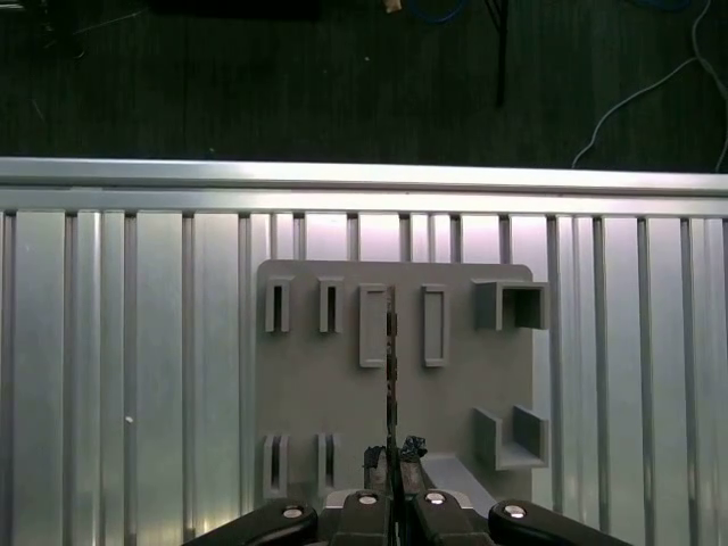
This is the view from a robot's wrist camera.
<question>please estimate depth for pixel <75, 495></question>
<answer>About 30.8 cm</answer>
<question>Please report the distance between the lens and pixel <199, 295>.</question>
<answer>About 32.1 cm</answer>
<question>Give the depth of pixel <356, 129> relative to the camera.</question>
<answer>About 116.8 cm</answer>
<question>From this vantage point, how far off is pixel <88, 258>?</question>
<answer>About 31.2 cm</answer>
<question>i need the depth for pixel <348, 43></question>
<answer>About 117.6 cm</answer>
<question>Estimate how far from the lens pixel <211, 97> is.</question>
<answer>About 111.9 cm</answer>
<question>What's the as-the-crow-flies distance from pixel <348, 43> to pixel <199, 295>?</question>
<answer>About 106.5 cm</answer>
